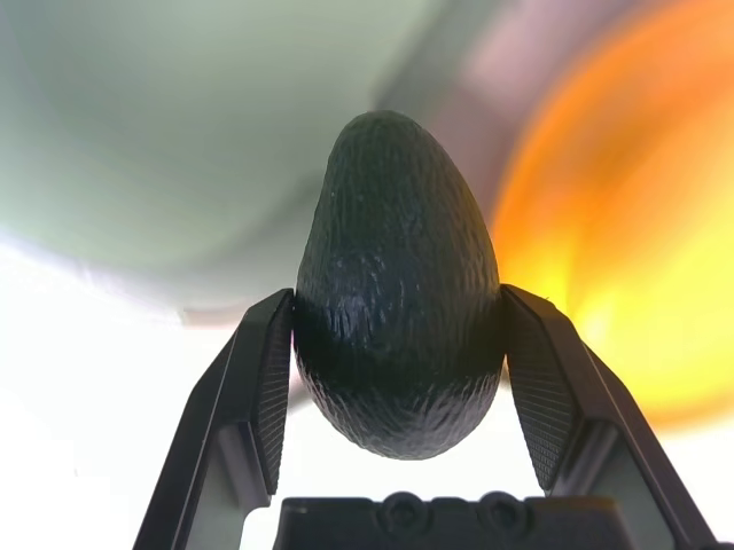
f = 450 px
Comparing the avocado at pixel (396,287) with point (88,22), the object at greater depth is point (88,22).
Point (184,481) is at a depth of 0.077 m.
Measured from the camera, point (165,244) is 0.195 m away.
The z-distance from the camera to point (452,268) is 0.115 m.
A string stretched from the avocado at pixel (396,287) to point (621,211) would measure 0.137 m.
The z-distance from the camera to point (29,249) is 0.195 m.
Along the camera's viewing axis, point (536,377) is 0.113 m out.
